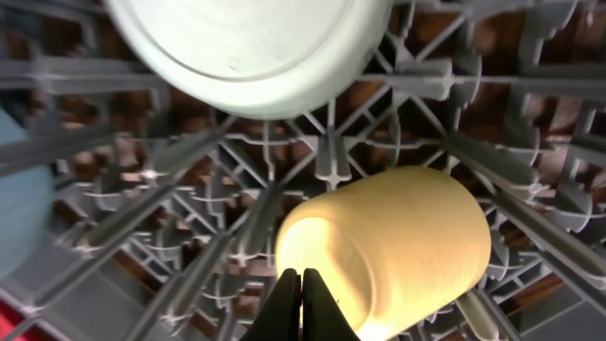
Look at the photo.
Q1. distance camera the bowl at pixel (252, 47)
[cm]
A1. In this image, the depth of the bowl at pixel (252, 47) is roughly 10.8cm.

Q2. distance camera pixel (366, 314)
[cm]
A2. In this image, the depth of pixel (366, 314) is roughly 10.8cm.

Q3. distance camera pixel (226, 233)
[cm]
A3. In this image, the depth of pixel (226, 233) is roughly 22.4cm.

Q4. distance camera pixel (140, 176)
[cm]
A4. In this image, the depth of pixel (140, 176) is roughly 21.7cm.

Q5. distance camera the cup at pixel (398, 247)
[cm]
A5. In this image, the depth of the cup at pixel (398, 247) is roughly 11.5cm.

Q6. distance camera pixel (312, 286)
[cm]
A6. In this image, the depth of pixel (312, 286) is roughly 7.7cm.

